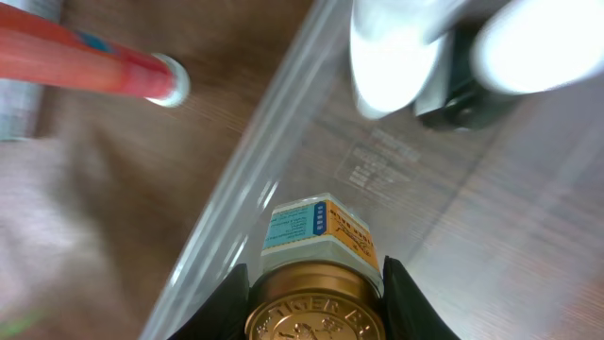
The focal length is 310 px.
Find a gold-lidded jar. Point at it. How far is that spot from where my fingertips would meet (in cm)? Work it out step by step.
Where the fingertips would meet: pixel (298, 281), depth ≈ 9.5 cm
Gold-lidded jar: pixel (315, 297), depth ≈ 7.4 cm
Ahead = object depth − fingertip depth = 7.4 − 9.5 = -2.1 cm
Right of the fingertips ≈ 0.4 cm
Down from the fingertips ≈ -0.4 cm
Total distance = √(ahead² + right² + down²) = √((-2.1)² + 0.4² + (-0.4)²) = 2.2 cm
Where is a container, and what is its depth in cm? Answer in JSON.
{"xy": [477, 202], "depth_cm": 20.5}
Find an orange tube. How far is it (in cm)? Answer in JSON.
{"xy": [51, 56], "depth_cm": 12.7}
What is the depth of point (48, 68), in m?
0.128
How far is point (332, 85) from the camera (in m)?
0.209
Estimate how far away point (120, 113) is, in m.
0.234
